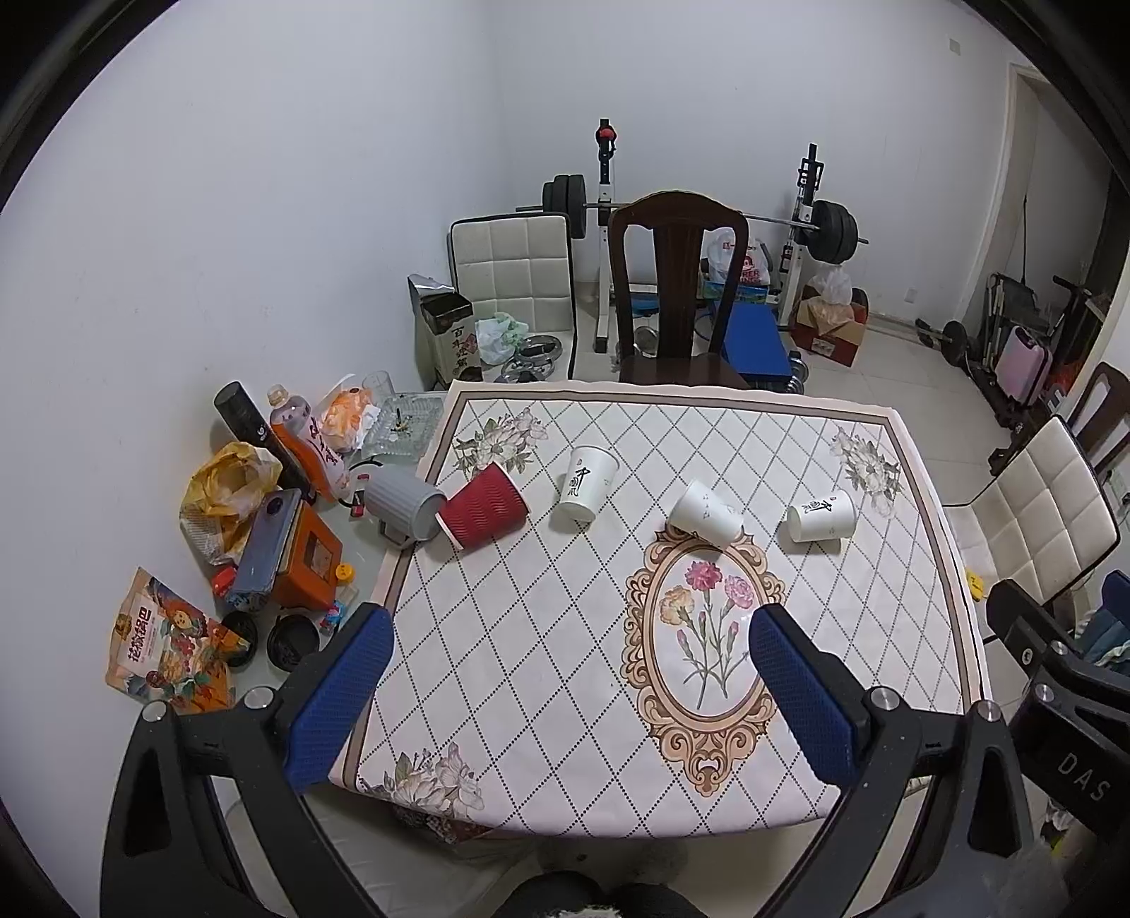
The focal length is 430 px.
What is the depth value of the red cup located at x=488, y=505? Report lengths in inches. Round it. around 22 inches
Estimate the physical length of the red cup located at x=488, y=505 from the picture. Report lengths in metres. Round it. around 0.11 metres
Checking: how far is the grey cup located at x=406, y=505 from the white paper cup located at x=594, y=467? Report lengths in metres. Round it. around 0.26 metres
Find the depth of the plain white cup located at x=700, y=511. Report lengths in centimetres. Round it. around 53 centimetres
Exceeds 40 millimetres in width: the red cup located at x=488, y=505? yes
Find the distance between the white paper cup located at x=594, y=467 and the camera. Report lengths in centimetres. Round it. around 58 centimetres
